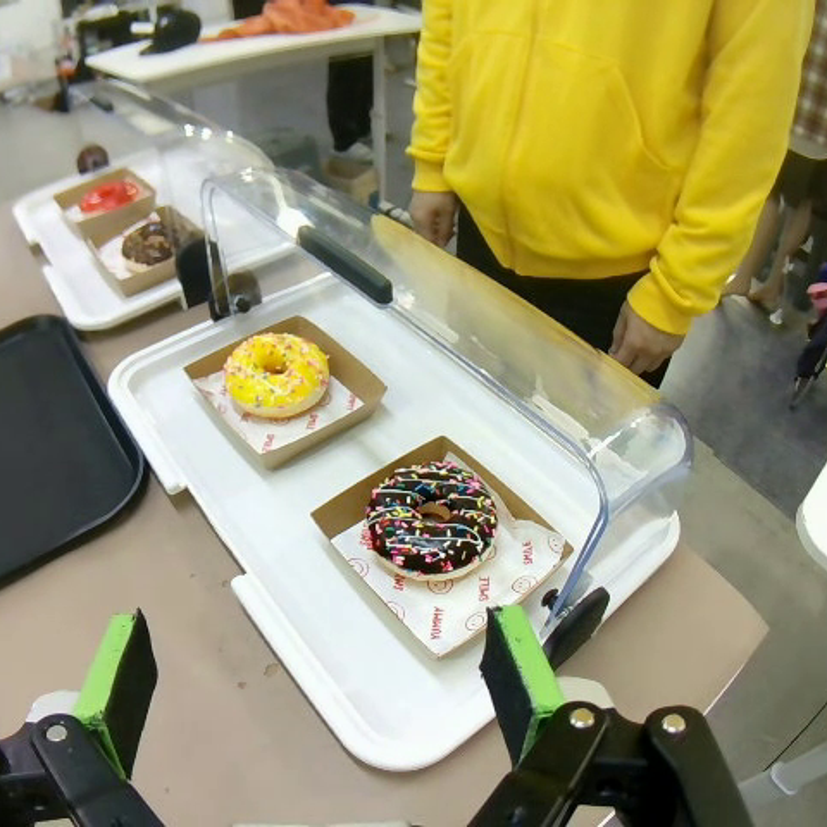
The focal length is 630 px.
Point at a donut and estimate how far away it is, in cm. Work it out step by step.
Location: (431, 517)
Edge pixels: (366, 521), (497, 521)
Span in the image = 497 - 366 = 131 px
Physical span ≈ 9.4 cm
Distance from the camera = focal length * physical span / span in the image = 630 * 9.4 / 131 = 45.2 cm
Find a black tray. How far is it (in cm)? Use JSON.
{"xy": [6, 455], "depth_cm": 55.6}
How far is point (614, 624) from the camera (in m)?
0.42
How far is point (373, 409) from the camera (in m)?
0.54
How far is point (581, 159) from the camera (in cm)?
56.7
